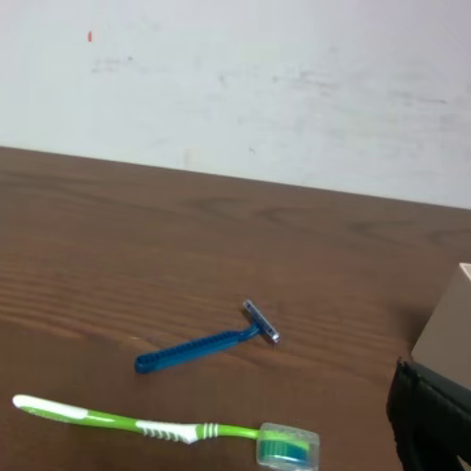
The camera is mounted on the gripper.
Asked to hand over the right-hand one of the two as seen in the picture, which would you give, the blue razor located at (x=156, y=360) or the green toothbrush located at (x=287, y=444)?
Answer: the green toothbrush
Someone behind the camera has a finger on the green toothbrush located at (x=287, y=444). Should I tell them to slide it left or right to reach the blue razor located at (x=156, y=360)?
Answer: left
